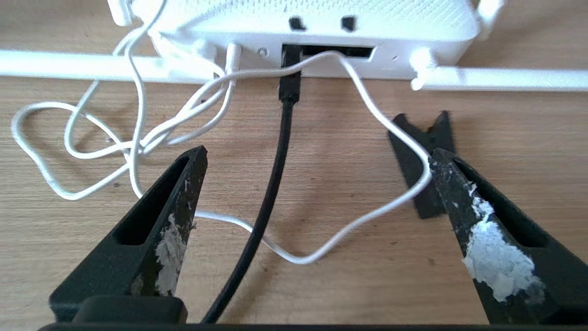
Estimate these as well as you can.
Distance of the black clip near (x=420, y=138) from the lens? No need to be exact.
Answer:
7 in
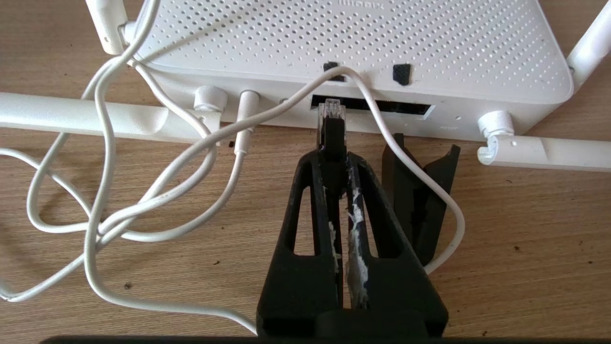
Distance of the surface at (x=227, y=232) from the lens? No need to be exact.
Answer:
6 in
